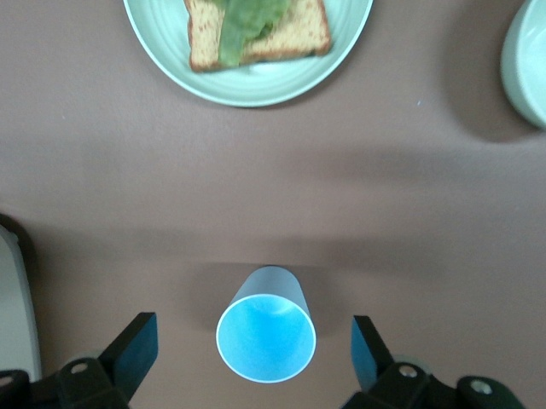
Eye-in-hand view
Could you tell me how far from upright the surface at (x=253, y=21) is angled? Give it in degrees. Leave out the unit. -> 77
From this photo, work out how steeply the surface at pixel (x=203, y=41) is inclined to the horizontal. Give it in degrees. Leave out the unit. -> 3
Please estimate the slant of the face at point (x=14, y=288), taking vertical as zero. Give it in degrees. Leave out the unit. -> 2
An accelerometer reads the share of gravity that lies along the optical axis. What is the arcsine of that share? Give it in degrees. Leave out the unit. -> 78
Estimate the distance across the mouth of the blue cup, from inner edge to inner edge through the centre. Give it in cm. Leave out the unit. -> 7.3
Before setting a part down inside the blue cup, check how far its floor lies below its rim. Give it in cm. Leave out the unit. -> 7.9
